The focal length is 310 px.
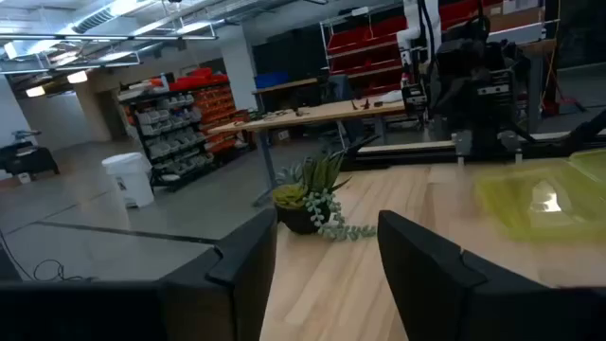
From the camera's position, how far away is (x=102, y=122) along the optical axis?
230.66 inches

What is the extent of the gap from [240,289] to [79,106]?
7158 millimetres

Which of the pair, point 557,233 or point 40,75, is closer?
point 557,233

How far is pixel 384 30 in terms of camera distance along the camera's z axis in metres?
3.97

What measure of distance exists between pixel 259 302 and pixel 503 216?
0.48 metres

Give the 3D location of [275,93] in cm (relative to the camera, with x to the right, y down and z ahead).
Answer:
(-39.2, -105.5, 401.9)

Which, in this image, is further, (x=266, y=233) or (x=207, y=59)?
(x=207, y=59)

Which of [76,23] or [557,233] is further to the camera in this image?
[76,23]

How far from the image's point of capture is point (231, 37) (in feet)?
17.09

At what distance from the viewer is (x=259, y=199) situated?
133.01 inches

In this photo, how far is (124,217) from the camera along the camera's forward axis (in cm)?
361.6

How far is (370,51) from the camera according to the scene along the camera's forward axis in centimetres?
391.0

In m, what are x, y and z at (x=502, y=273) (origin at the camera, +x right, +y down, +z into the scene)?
(0.041, 0.021, 0.063)

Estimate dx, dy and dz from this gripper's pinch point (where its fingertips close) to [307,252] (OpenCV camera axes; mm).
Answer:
(-7, 100, 357)

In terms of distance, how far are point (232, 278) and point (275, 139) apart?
16.148ft

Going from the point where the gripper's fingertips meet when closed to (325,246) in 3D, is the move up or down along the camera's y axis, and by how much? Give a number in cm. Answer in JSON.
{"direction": "down", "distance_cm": 9.3}

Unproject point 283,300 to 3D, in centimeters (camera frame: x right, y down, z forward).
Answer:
(-2.6, 15.6, 37.6)

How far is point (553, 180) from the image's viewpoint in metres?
0.52

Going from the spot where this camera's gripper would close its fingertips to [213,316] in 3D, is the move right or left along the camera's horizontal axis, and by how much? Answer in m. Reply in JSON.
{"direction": "left", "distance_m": 0.025}

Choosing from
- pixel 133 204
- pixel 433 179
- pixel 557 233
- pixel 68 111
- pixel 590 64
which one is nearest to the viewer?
pixel 557 233

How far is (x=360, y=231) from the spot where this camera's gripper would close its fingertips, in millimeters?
388

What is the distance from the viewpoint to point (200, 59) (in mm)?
5574

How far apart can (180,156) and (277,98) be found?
174.0 centimetres

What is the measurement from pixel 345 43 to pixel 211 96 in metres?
2.17

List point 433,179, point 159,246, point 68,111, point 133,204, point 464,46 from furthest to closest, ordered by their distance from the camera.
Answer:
point 68,111
point 133,204
point 159,246
point 433,179
point 464,46

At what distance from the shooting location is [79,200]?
4.30 m

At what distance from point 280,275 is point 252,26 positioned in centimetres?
540.3
